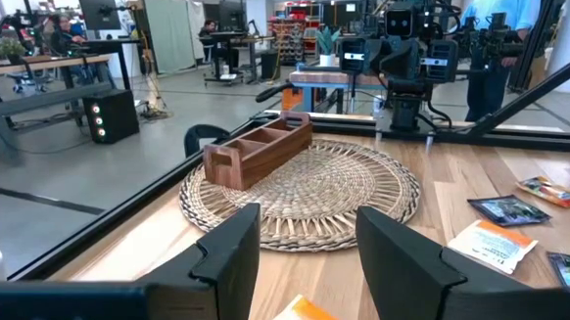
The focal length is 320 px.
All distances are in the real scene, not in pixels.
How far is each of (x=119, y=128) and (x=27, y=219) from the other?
1587 millimetres

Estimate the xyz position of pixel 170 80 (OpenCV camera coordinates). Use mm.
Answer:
(-2013, -1399, 5621)

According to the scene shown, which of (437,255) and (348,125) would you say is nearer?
(437,255)

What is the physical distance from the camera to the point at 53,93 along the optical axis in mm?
3120

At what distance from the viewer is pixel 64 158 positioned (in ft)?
9.738

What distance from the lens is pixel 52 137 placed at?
11.508 ft

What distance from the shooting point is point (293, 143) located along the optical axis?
2.005 ft

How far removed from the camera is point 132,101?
3.518 metres

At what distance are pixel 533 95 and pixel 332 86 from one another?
124.0cm

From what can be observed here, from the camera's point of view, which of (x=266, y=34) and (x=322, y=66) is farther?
(x=266, y=34)

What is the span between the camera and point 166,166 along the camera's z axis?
8.910 ft

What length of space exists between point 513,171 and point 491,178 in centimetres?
5.9

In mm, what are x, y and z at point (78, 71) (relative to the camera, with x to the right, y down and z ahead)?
(-2387, -1020, 3669)

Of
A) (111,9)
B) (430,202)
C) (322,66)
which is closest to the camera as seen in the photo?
(430,202)

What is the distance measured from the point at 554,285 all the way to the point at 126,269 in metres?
0.438

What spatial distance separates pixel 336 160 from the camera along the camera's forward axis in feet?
1.944

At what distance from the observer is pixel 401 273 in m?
0.075

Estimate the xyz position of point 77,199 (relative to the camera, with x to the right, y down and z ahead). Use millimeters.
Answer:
(-1471, 279, 2234)

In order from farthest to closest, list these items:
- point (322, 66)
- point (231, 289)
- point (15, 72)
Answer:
point (15, 72), point (322, 66), point (231, 289)

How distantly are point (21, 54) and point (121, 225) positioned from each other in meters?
3.232

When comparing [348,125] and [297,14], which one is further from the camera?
[297,14]

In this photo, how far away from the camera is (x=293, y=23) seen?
480.0 cm

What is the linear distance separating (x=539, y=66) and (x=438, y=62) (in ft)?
14.872
